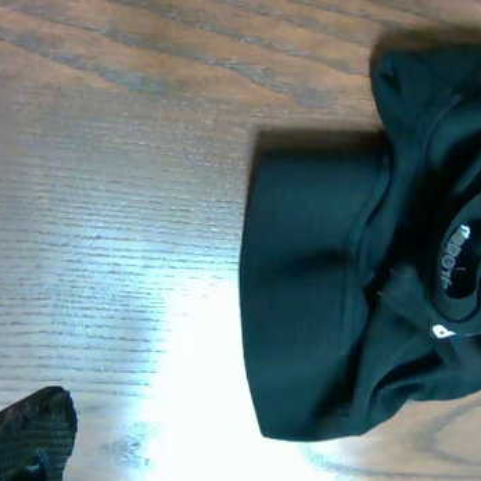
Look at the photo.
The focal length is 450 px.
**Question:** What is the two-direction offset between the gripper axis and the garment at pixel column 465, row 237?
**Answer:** 0.096 metres right and 0.027 metres down

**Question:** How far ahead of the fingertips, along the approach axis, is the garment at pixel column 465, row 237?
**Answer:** approximately 0.148 metres

